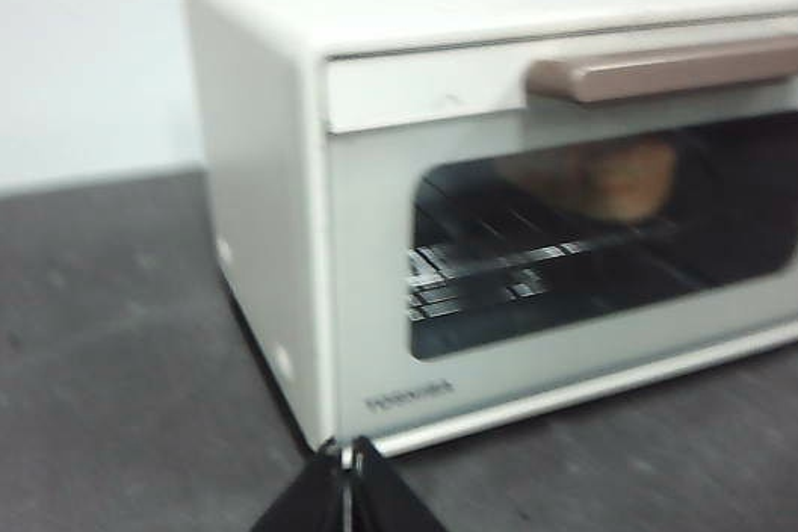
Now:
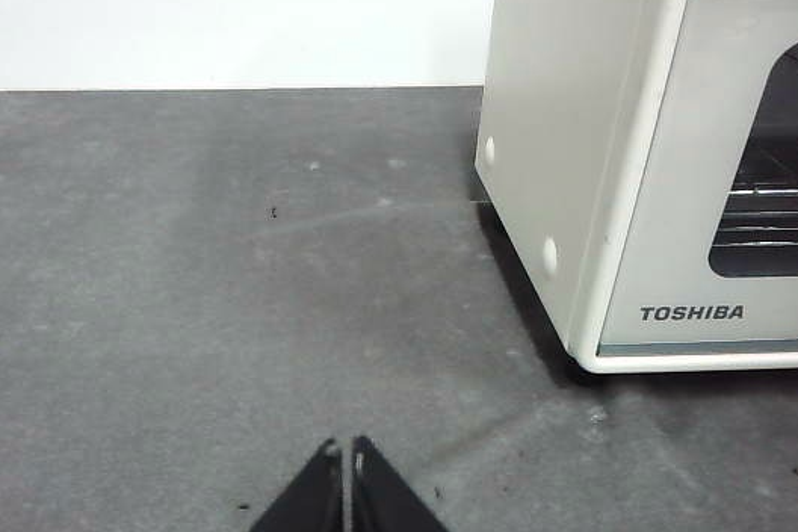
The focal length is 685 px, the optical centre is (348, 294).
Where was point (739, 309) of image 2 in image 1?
[444, 383]
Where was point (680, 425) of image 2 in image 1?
[427, 494]
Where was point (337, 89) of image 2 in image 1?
[79, 185]
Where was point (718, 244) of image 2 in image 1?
[410, 334]
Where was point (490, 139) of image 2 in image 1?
[223, 241]
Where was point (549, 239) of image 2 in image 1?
[281, 347]
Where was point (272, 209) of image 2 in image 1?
[13, 340]
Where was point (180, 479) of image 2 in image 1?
out of view
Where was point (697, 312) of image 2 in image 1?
[412, 393]
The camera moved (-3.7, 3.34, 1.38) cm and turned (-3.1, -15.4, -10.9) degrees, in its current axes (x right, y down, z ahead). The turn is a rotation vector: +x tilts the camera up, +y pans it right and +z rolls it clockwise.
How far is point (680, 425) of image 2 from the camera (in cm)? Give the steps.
Match in image 1: (427, 494)
Lens distortion: small
Corrected for the turn = (427, 494) rotated by (3.1, 15.4, 10.9) degrees = (581, 495)
Parallax in x = 581 - 680 = -99 px
Pixels from centre = 581 - 348 = 233 px
Depth = (focal length · move right - pixels from centre · move ahead) / parallax = (685 · (-3.7) - 233 · 1.38) / (-99) = (-2534.5 - 321.54) / (-99) = -2856.04 / (-99) = 28.8 cm
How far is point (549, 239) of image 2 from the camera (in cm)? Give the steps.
Match in image 1: (281, 347)
Lens distortion: small
Corrected for the turn = (281, 347) rotated by (3.1, 15.4, 10.9) degrees = (460, 314)
Parallax in x = 460 - 549 = -89 px
Pixels from centre = 460 - 348 = 112 px
Depth = (focal length · move right - pixels from centre · move ahead) / parallax = (685 · (-3.7) - 112 · 1.38) / (-89) = (-2534.5 - 154.56) / (-89) = -2689.06 / (-89) = 30.2 cm
